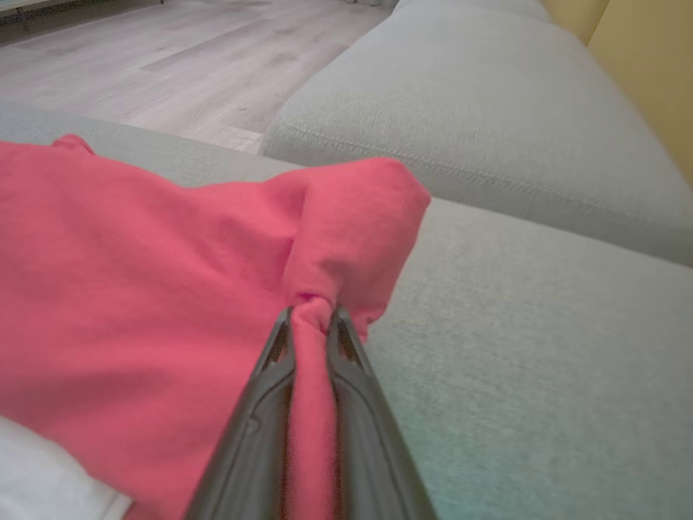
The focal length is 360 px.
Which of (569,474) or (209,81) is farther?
(209,81)

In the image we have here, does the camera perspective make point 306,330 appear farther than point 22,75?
No

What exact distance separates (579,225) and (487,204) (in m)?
0.10

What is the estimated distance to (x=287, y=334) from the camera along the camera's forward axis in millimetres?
88

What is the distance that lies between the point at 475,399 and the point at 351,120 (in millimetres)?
382

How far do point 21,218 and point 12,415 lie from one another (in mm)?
74

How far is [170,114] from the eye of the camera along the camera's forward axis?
3.869 feet

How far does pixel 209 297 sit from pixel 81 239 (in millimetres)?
56

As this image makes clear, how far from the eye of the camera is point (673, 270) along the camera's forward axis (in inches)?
11.39

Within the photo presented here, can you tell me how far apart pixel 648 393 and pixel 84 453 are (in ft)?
0.78

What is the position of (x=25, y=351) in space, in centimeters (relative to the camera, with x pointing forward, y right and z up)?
(10.1, -10.4, -2.9)

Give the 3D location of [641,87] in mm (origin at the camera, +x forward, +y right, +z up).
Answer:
(758, 576, 338)

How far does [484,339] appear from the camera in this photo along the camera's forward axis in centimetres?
18.2

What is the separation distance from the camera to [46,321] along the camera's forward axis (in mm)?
107

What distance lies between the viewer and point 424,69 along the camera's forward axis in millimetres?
565

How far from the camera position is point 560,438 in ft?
0.49

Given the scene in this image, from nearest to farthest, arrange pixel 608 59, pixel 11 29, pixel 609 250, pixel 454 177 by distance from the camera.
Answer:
pixel 609 250 → pixel 454 177 → pixel 608 59 → pixel 11 29

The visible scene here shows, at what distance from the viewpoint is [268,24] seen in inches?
86.74

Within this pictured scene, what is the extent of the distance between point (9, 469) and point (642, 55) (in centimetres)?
112.2

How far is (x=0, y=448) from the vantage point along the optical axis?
9.5 cm

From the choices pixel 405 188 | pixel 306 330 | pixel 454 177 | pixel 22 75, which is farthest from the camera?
pixel 22 75

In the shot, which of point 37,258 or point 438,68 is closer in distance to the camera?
point 37,258

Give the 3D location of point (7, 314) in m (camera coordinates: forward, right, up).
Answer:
(0.108, -0.118, -0.018)
